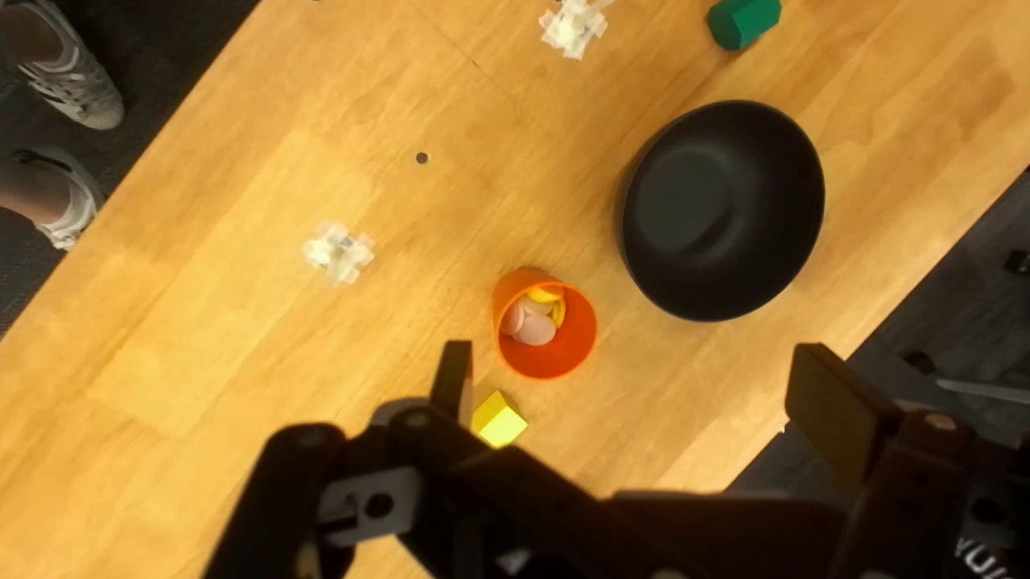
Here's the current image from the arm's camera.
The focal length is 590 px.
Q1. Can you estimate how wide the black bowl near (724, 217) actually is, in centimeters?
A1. 17.0 centimeters

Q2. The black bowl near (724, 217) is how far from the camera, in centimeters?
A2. 51.9 centimeters

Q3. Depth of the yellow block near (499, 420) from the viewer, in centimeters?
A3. 51.0 centimeters

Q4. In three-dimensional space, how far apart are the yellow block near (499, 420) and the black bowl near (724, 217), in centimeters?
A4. 26.5 centimeters

